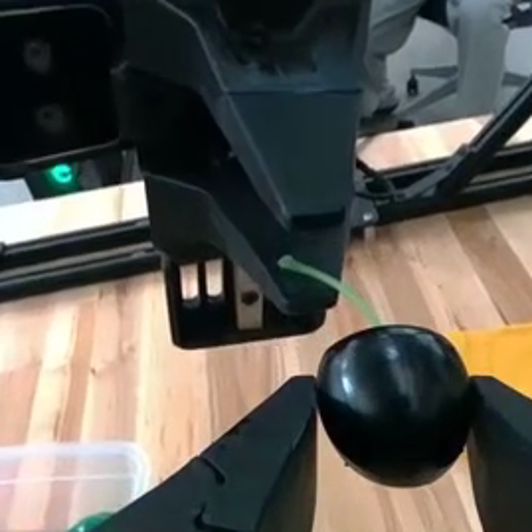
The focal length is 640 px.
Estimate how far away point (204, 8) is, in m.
0.14
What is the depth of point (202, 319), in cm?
19.9
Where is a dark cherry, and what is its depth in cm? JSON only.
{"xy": [394, 384], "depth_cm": 9.5}
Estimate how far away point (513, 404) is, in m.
0.09
